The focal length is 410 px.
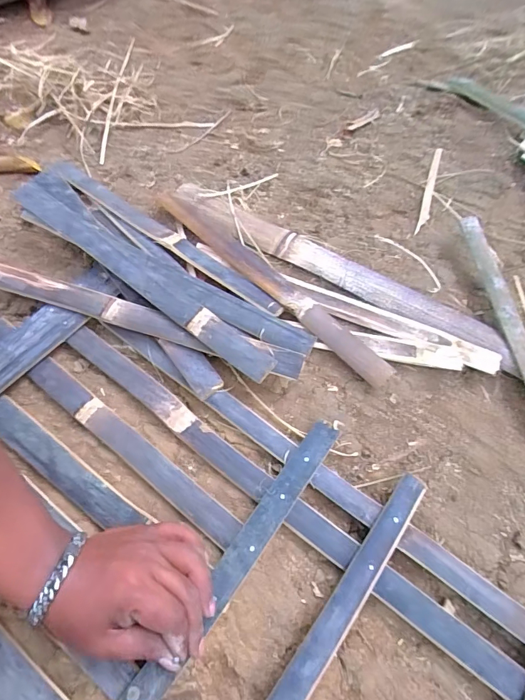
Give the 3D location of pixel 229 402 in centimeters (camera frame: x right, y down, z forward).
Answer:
(-3.6, 5.7, 45.1)

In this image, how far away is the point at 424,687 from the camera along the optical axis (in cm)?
35.1

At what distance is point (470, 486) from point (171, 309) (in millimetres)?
375

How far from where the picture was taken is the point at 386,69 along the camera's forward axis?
0.788 meters

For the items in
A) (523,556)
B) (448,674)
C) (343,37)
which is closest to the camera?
(448,674)

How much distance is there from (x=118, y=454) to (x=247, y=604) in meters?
0.190

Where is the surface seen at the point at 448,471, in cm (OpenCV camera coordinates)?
(19.9, 13.0, 44.0)

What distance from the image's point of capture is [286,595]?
14.80 inches

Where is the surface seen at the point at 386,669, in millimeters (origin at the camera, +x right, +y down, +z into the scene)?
(107, 277, 357)

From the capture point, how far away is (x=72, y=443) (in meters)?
0.433

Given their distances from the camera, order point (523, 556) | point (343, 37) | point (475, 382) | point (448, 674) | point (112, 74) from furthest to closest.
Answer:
point (343, 37)
point (112, 74)
point (475, 382)
point (523, 556)
point (448, 674)

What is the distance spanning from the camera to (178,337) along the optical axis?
45.7 centimetres

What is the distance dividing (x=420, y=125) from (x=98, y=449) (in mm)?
715

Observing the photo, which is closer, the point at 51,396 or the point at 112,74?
the point at 51,396

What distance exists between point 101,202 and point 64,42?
0.493 m

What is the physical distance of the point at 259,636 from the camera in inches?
14.17

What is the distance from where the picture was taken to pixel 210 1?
926 millimetres

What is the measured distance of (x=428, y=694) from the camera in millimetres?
350

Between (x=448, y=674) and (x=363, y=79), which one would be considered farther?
(x=363, y=79)

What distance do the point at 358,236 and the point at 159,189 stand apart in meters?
0.307

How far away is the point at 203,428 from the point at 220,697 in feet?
0.750

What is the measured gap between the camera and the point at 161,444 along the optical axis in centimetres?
44.0

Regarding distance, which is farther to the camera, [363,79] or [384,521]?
[363,79]
